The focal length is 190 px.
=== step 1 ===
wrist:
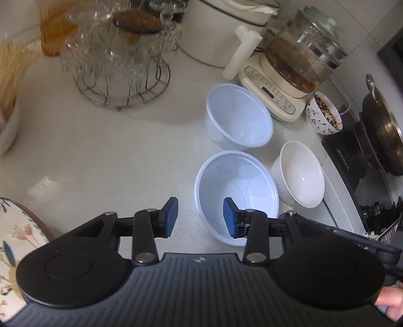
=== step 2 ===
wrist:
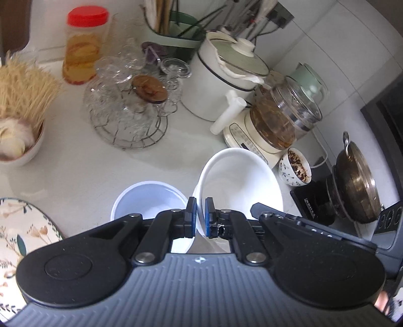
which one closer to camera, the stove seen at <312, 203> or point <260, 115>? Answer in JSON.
{"value": "point <260, 115>"}

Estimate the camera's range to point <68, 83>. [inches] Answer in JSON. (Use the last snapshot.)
{"value_in": 12.9}

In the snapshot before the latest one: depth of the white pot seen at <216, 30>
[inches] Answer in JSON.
{"value_in": 11.4}

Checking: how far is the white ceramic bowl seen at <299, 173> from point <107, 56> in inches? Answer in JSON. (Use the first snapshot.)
{"value_in": 14.4}

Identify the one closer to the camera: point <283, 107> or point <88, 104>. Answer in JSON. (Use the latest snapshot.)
{"value": "point <88, 104>"}

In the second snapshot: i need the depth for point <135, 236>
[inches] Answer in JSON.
{"value_in": 3.1}

